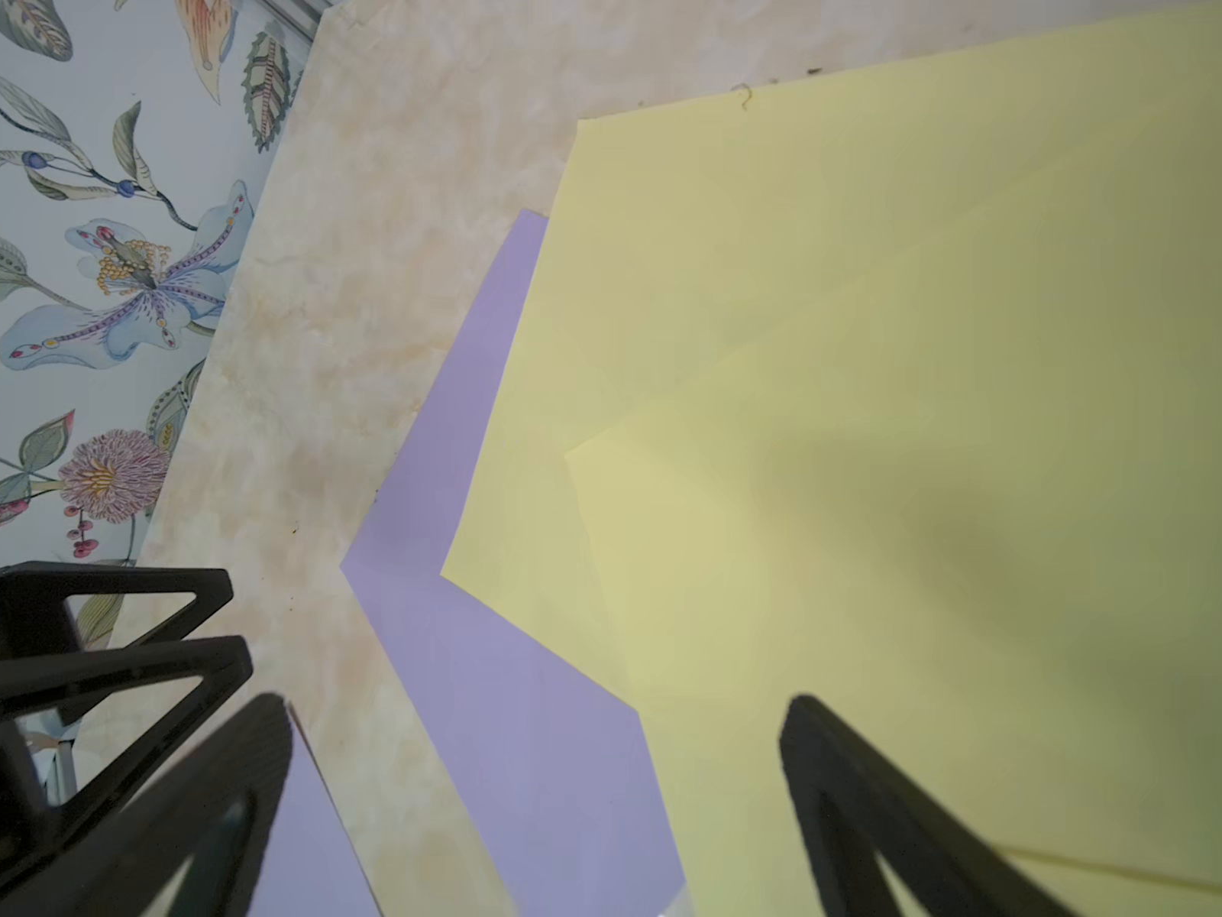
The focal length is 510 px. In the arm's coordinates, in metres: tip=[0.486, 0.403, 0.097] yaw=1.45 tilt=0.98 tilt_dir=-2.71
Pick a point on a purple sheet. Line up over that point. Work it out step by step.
Purple sheet: pixel (539, 740)
Where the gripper would land: (698, 695)
Offset right in the picture ≈ -0.060 m
Offset up in the picture ≈ -0.018 m
Picture right, in the arm's axes = (cos(yaw), sin(yaw)) = (cos(1.45), sin(1.45)) = (0.121, 0.993)
Picture up, in the arm's axes = (-sin(yaw), cos(yaw)) = (-0.993, 0.121)
Move = offset right × picture right + offset up × picture up = -0.060 × (0.121, 0.993) + (-0.018) × (-0.993, 0.121) = (0.011, -0.062) m
Target = tip + move = (0.486, 0.403) + (0.011, -0.062) = (0.497, 0.341) m
Distance to move = √(0.011² + (-0.062)²) = 0.063 m
Already lined up (within 0.02 m)? 0.063 ≥ 0.02, so no
